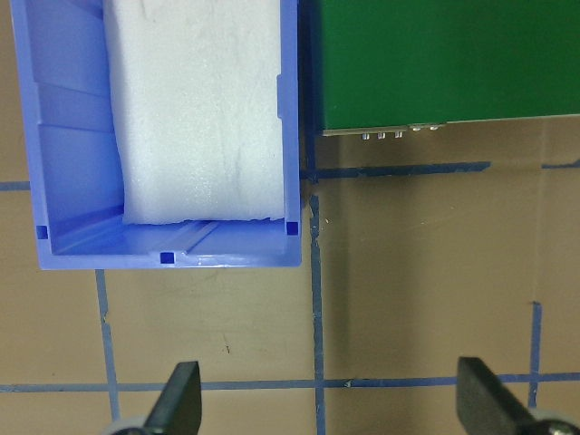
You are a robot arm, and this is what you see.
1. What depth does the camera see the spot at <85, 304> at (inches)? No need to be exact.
Somewhere near 19 in.
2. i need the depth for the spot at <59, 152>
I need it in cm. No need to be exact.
33 cm, roughly.
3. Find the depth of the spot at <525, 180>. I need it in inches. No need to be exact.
Somewhere near 17 in.
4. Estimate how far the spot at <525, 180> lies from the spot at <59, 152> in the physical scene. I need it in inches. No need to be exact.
17 in
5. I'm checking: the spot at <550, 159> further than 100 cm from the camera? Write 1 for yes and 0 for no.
0
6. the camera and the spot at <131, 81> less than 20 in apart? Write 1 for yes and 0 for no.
1
